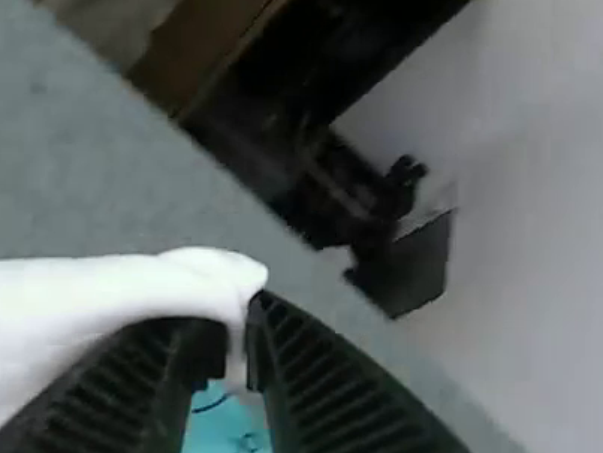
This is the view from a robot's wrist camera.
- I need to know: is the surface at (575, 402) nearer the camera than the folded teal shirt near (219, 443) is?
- no
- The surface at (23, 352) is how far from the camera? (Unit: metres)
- roughly 0.116 m
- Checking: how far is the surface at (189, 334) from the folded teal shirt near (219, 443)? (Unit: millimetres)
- roughly 303 mm
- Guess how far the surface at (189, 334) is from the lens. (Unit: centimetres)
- roughly 11.5 cm
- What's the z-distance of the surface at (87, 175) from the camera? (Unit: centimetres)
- roughly 45.5 cm
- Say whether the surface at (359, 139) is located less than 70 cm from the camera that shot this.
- no
